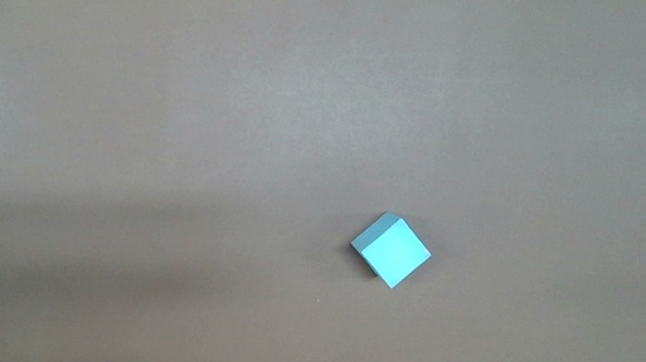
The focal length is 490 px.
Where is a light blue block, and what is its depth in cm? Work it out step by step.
Pixel: (387, 244)
Opposite edges: (372, 225), (411, 271)
Apparent size = sqrt((411 - 372)^2 + (271 - 225)^2) = 60 px
Physical size ≈ 7.1 cm
Depth = focal length * physical size / apparent size = 490 * 7.1 / 60 = 58.0 cm
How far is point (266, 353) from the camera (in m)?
0.637
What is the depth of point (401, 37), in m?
0.581
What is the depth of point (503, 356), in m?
0.644
